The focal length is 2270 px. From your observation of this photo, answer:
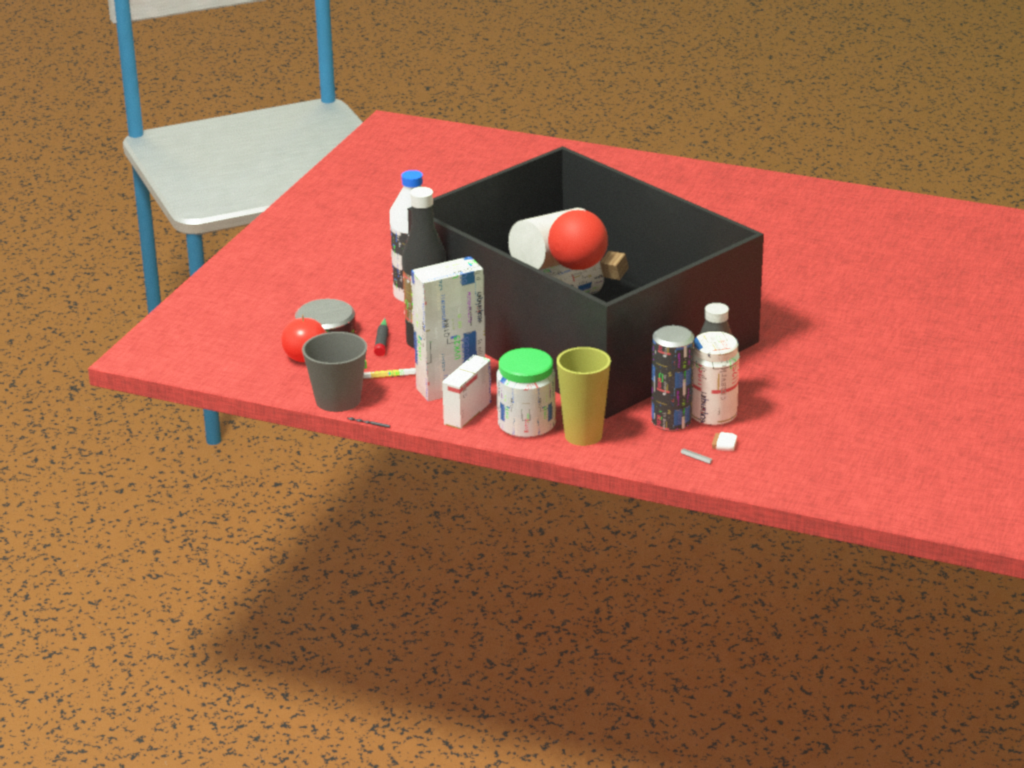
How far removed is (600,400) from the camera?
2929 millimetres

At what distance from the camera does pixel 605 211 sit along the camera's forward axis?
332.9 cm

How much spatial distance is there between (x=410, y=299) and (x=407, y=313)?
27 millimetres

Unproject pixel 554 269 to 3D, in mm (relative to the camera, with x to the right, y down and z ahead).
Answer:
(60, -163, 3229)

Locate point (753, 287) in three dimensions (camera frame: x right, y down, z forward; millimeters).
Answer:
(333, -133, 3133)

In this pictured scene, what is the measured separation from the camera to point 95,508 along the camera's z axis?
400.3 cm

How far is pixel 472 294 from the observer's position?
3014 millimetres

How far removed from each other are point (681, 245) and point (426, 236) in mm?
378

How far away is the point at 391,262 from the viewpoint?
341.6cm

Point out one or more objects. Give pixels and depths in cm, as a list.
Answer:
- box (446, 321): 301.5 cm
- marker (381, 339): 318.0 cm

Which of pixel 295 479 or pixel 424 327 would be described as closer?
pixel 424 327

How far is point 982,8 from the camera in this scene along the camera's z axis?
5994mm

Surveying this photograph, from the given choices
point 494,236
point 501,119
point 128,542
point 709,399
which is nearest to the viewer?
point 709,399

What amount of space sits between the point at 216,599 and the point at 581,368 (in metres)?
1.056

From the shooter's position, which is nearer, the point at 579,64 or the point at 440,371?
the point at 440,371

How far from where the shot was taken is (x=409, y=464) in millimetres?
4111

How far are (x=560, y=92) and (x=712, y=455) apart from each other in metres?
2.744

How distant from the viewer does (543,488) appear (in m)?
4.036
